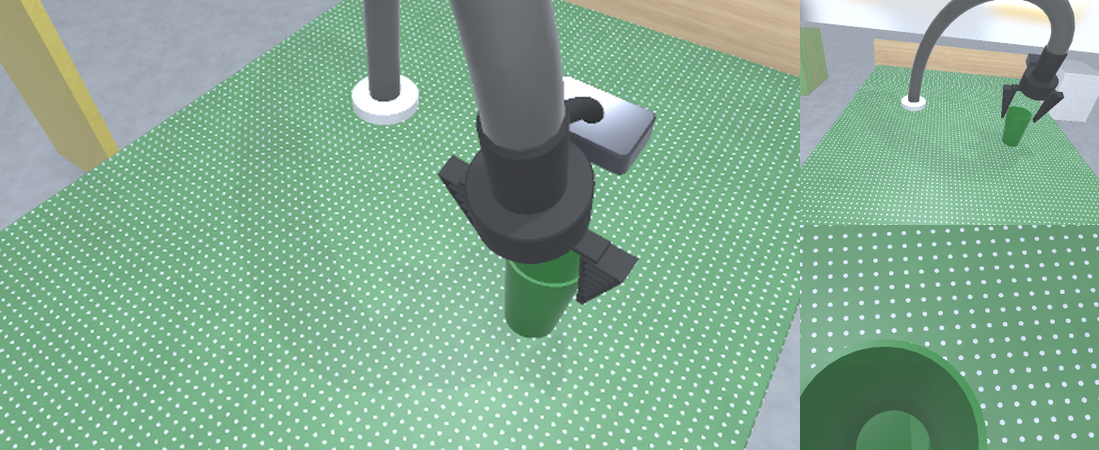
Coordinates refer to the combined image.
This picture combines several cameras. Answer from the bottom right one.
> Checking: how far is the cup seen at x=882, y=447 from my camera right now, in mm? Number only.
231
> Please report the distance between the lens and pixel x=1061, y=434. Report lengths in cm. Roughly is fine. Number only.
25
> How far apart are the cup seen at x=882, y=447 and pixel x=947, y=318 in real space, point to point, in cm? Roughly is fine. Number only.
10
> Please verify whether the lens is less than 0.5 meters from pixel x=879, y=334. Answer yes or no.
Yes
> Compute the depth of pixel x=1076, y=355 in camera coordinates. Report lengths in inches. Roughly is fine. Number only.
11
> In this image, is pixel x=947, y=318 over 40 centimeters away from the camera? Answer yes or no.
No
